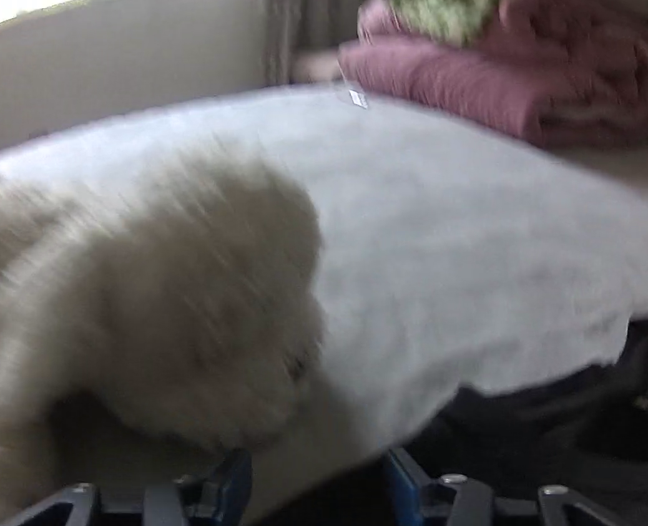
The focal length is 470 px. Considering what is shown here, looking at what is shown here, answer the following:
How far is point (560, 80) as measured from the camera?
2.125 feet

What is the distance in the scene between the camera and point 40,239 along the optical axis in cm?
18.6

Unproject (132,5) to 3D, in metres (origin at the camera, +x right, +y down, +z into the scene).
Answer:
(-0.823, -1.186, 1.725)

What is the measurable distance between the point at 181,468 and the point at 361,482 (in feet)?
0.26

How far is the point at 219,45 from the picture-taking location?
6.337ft

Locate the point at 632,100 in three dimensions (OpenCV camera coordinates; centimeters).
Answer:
(58.7, -34.4, 72.3)

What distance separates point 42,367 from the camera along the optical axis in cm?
13.0

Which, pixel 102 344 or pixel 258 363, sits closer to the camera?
pixel 102 344

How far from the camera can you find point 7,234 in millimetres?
191

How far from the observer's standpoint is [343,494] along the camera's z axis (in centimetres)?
15.7

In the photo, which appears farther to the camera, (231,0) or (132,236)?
(231,0)

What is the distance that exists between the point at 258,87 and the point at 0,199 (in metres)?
1.97

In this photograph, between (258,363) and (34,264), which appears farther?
(258,363)

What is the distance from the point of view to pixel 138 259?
14.9 centimetres

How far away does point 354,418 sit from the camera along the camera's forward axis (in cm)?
21.0

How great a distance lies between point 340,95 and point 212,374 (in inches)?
39.19

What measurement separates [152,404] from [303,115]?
754 millimetres

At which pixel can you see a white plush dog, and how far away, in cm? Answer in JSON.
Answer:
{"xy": [103, 315], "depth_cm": 14.2}
